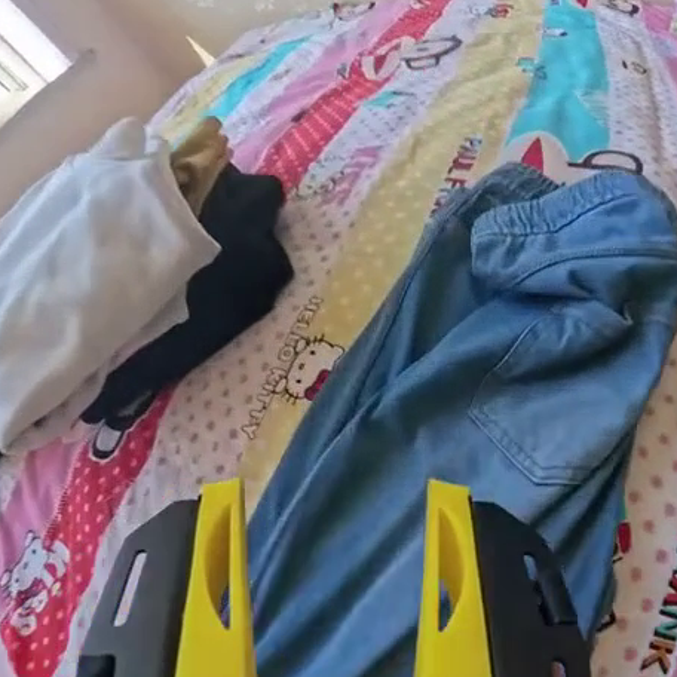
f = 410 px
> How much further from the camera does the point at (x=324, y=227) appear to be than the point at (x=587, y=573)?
26.5 cm
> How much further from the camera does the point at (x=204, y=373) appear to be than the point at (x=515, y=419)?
14.6 cm
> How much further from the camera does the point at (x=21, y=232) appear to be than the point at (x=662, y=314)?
11.6 cm
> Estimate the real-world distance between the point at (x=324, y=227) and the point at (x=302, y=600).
36.4 cm
